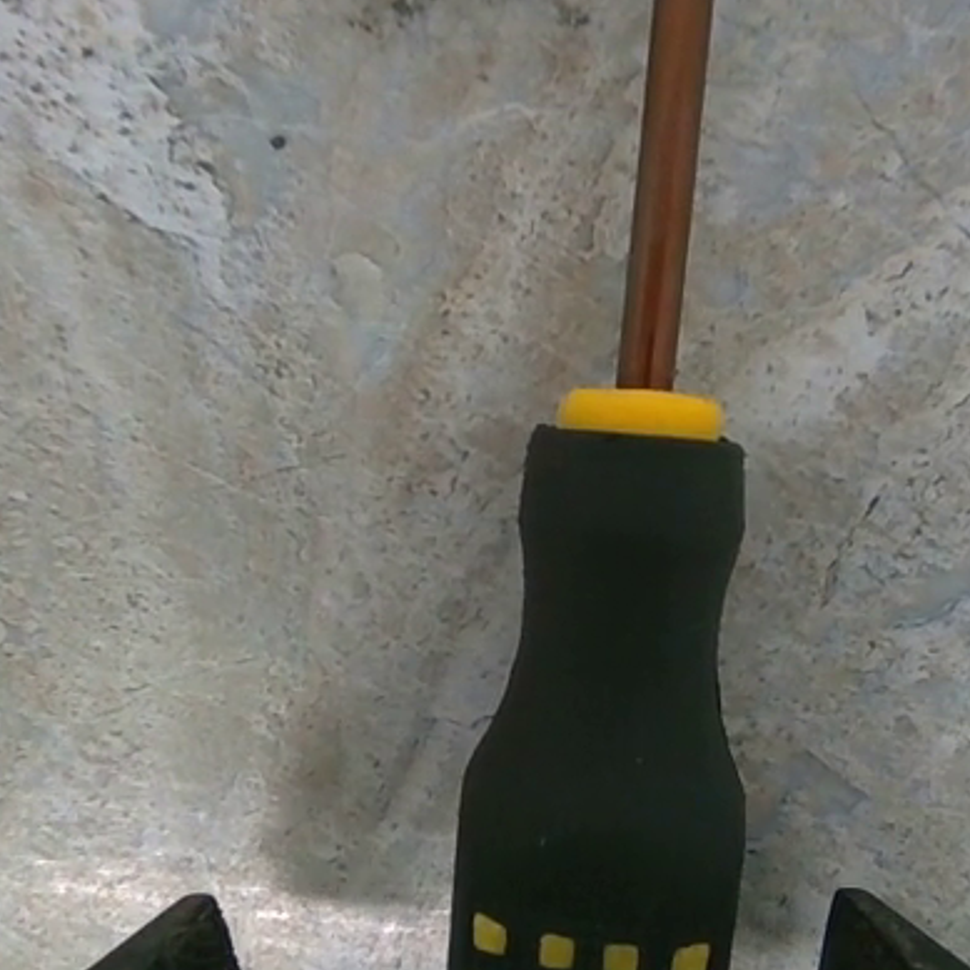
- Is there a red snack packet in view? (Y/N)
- N
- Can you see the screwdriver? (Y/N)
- Y
